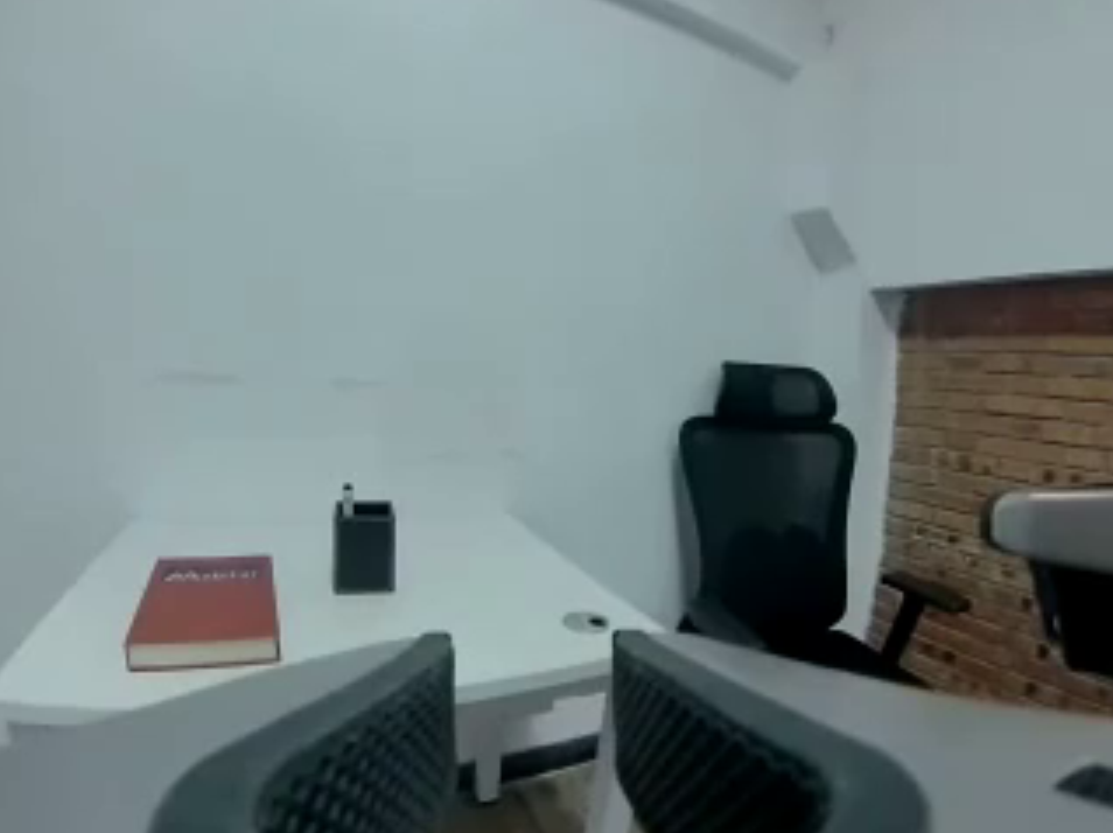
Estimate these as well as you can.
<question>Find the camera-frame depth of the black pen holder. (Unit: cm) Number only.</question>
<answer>69.5</answer>
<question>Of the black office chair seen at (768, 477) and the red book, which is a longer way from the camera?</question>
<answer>black office chair</answer>
